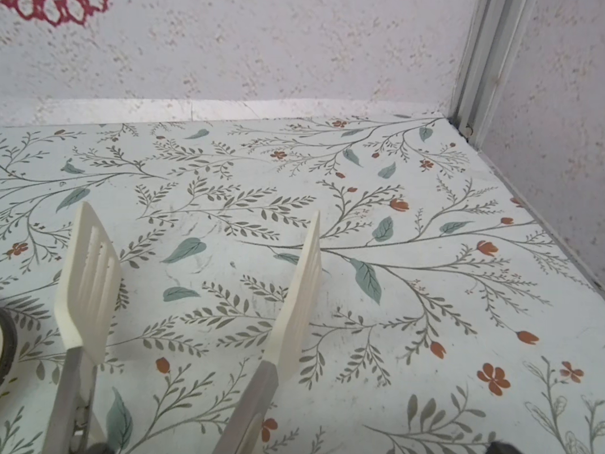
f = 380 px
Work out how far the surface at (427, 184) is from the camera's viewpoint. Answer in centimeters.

34.5 cm

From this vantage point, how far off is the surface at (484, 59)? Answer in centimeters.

44.6 cm

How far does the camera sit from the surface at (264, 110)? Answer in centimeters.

47.3 cm

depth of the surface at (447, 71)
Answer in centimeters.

48.1 cm

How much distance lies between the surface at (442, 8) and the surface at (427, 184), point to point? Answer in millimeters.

220 mm

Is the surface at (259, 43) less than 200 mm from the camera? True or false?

false

